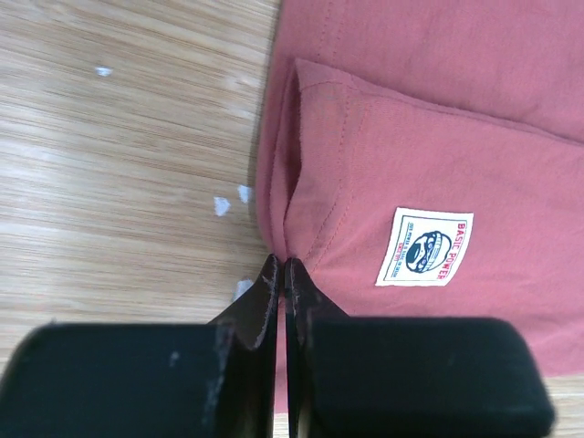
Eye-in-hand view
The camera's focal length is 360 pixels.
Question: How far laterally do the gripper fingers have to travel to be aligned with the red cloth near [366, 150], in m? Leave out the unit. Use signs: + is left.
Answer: -0.033

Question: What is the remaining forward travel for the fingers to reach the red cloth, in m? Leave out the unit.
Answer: 0.032

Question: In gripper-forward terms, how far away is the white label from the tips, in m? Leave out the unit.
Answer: 0.017

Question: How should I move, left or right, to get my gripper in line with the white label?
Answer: right

